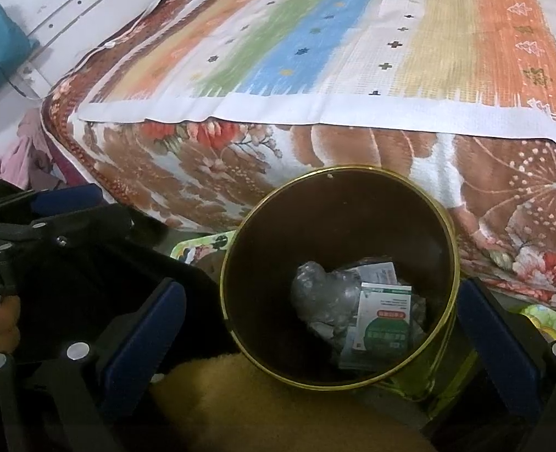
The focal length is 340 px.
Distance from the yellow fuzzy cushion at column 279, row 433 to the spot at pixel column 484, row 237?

30.0 cm

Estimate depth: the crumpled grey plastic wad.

46.0 cm

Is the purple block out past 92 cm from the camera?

no purple block in view

